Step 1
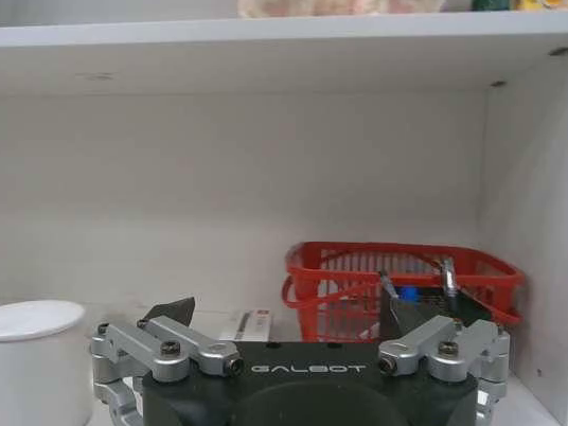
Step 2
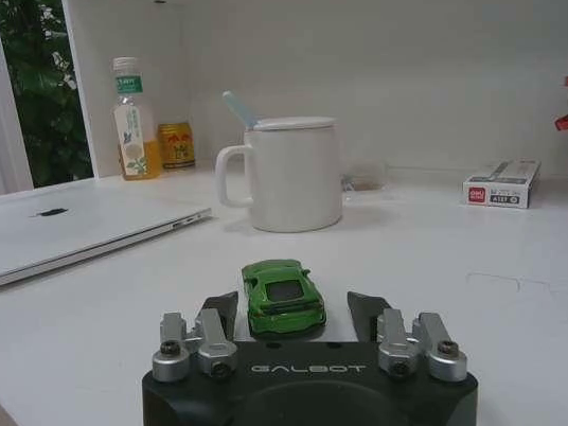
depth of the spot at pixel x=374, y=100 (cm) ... 63.8
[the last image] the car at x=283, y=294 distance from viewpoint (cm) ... 21.0
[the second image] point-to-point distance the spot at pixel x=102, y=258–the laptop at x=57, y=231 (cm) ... 7.4
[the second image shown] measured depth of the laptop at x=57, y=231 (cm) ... 37.1
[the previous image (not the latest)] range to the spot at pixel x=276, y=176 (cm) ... 59.7
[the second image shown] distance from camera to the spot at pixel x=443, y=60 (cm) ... 56.4
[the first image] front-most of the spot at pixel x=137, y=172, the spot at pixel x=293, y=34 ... spot at pixel x=293, y=34
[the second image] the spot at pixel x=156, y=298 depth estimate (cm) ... 25.2
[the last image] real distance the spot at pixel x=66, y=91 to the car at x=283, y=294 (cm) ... 247.0
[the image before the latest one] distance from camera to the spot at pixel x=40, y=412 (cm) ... 30.5
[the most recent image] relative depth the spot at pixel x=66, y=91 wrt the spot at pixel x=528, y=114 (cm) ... 172.5
